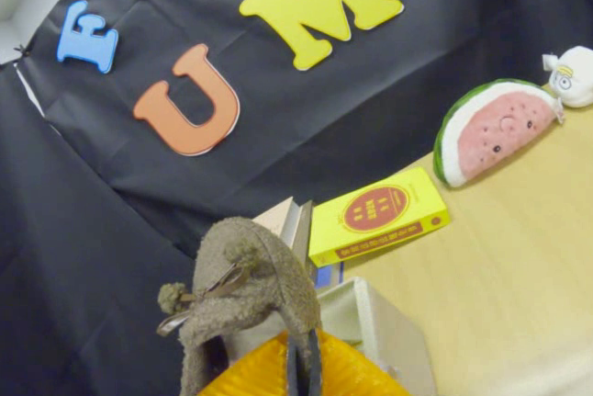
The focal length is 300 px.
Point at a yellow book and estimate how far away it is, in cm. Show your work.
Position in the image: (377, 219)
Edges: (309, 240), (439, 193)
Apparent size = √((439 − 309)² + (240 − 193)²) = 138 px
Physical size ≈ 27.3 cm
Depth = focal length × physical size / apparent size = 300 × 27.3 / 138 = 59.3 cm
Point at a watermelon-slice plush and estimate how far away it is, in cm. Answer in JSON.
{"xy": [492, 130], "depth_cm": 46.6}
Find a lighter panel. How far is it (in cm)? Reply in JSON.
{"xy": [287, 219], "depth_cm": 67.0}
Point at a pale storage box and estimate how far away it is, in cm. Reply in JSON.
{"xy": [379, 321], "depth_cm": 25.7}
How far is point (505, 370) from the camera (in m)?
0.236
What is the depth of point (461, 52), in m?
0.654
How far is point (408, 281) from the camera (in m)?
0.461
